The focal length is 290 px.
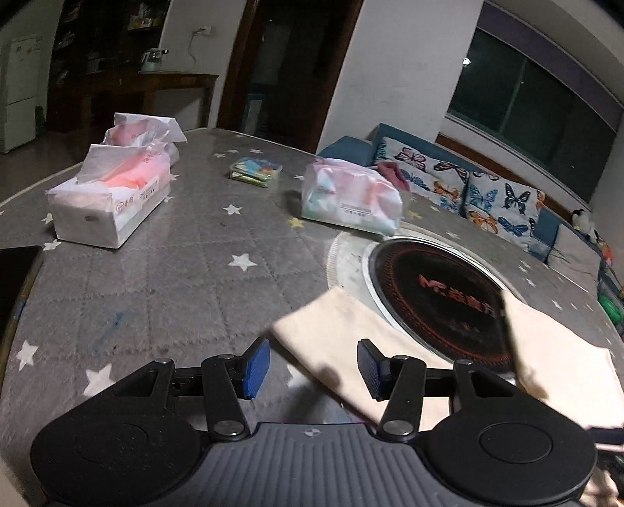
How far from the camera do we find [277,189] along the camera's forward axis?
402mm

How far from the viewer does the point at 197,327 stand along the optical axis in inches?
7.26

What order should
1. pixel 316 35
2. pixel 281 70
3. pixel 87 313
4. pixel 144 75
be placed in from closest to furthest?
pixel 87 313, pixel 144 75, pixel 316 35, pixel 281 70

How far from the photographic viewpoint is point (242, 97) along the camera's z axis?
6.866 ft

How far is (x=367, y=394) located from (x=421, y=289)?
16.9cm

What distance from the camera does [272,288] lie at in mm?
237

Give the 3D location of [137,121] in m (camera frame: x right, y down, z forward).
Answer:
(-0.241, -0.209, 0.303)

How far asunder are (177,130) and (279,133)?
341.7 centimetres

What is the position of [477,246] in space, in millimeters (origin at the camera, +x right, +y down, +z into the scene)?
(295, -49, 463)

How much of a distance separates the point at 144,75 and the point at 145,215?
5.760 feet

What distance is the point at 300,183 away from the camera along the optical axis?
1.457 ft

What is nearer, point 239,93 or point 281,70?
point 239,93

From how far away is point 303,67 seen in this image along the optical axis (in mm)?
2983

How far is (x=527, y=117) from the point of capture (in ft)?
6.243

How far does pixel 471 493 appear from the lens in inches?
1.39

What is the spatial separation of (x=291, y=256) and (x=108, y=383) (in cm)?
20.0

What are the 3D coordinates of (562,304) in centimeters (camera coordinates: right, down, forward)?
(47.8, 5.9, 40.4)

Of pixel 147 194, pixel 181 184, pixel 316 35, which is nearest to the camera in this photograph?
pixel 147 194

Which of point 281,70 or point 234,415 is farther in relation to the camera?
point 281,70

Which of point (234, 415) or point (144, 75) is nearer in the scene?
point (234, 415)

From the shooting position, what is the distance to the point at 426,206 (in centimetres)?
54.6

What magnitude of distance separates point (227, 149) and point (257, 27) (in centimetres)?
207.6

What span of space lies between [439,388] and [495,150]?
271.4 cm
